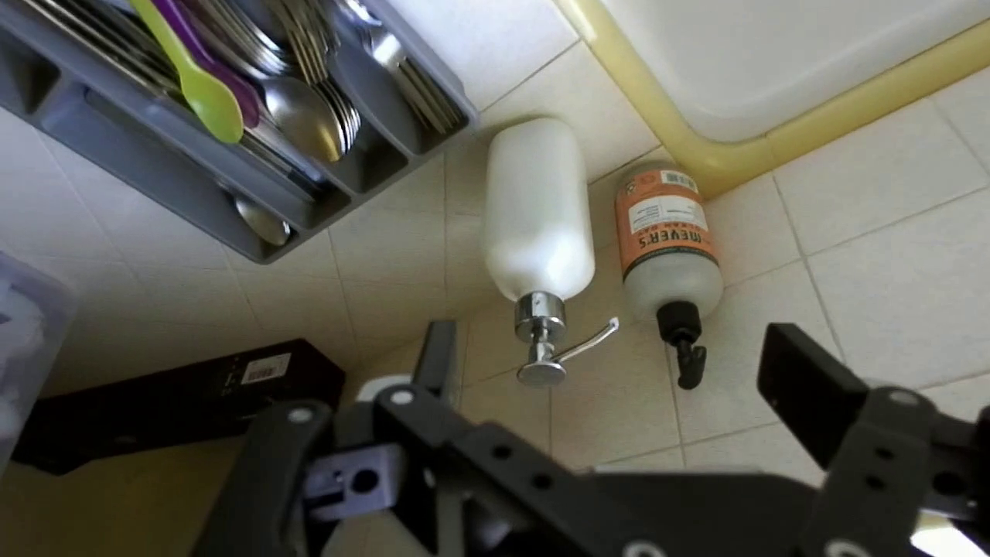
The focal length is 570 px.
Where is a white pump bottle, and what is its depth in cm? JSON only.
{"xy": [537, 206], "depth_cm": 35.3}
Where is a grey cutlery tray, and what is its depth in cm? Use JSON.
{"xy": [131, 150], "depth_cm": 43.3}
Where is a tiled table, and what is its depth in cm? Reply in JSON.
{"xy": [912, 232], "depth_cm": 35.0}
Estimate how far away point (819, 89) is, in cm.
42.1
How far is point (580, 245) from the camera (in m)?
0.349
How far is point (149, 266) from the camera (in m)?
0.571
